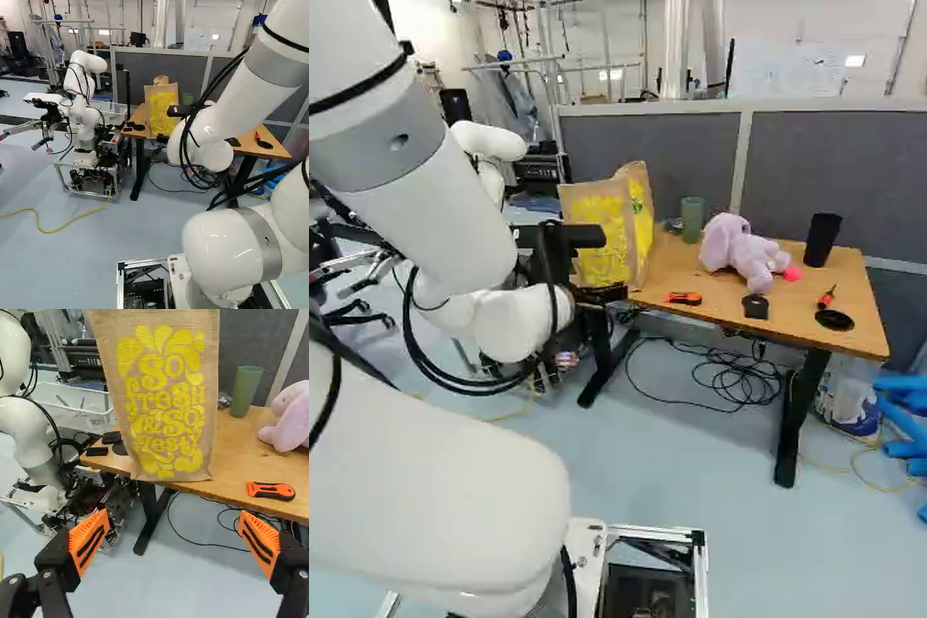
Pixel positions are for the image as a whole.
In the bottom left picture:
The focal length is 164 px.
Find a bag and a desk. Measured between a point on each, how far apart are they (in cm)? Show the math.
Bag: at (163, 412), depth ≈ 32.4 cm
Desk: at (232, 467), depth ≈ 47.5 cm
Offset across the image ≈ 21.4 cm
Depth offset = 47.5 − 32.4 = 15.1 cm
Straight-line distance = √(offset across the image² + depth offset²) = √(21.4² + 15.1²) = 26.2 cm
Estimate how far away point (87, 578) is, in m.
0.90
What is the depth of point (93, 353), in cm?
263.1
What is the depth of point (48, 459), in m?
0.66
